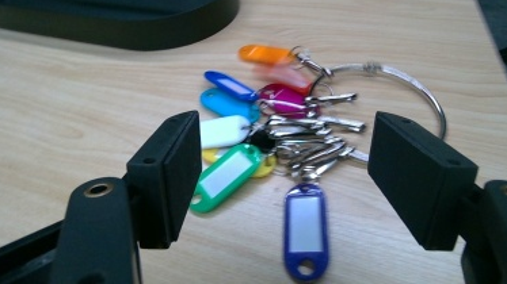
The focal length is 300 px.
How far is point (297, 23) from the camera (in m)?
0.28
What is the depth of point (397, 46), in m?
0.25
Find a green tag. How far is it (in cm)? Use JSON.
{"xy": [227, 175], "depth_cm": 16.0}
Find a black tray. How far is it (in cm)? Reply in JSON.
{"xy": [140, 4], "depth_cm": 31.2}
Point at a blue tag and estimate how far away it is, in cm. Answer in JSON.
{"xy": [216, 100], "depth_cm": 20.3}
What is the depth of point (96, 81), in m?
0.23
